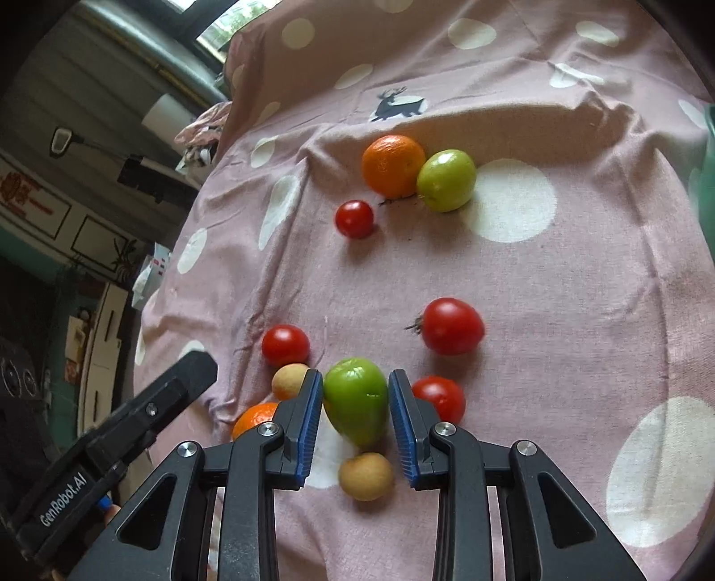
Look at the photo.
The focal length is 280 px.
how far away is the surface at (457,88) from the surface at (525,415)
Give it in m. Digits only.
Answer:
0.286
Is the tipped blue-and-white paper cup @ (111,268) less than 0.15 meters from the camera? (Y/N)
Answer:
tipped blue-and-white paper cup not found
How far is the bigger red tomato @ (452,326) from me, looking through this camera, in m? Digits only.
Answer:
0.116
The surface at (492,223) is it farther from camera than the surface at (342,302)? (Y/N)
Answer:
N
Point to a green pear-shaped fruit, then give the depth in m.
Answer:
(357,404), 0.110 meters
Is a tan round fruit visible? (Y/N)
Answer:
Y
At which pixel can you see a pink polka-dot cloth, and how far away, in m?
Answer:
(558,277), 0.113 meters
